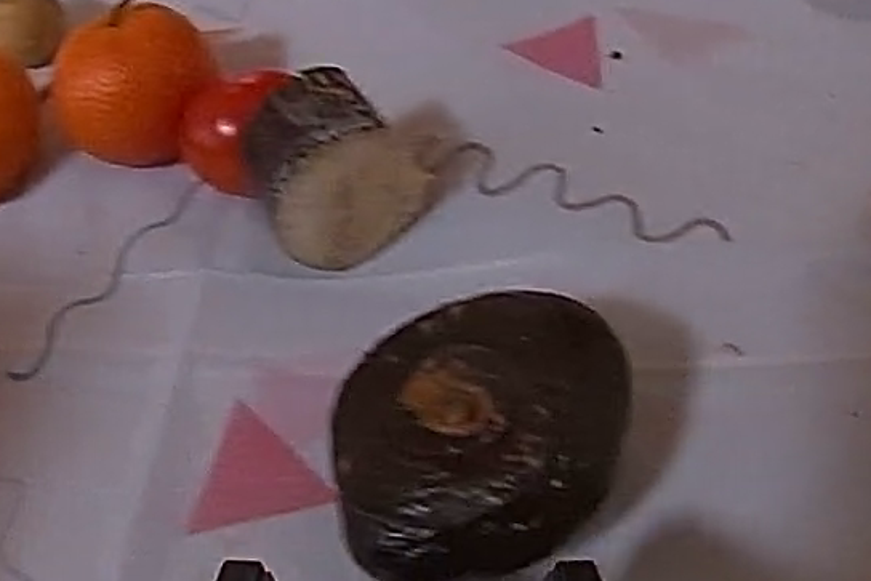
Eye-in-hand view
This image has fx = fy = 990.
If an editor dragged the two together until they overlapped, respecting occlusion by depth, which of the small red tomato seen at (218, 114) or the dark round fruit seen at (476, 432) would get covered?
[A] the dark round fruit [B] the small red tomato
[B] the small red tomato
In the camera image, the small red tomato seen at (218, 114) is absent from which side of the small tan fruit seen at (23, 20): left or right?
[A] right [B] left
[B] left
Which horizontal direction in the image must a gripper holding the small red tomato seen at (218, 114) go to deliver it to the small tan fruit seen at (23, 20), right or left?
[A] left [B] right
[A] left
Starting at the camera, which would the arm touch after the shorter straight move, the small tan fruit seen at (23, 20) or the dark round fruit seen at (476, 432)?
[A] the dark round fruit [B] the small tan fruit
[A] the dark round fruit
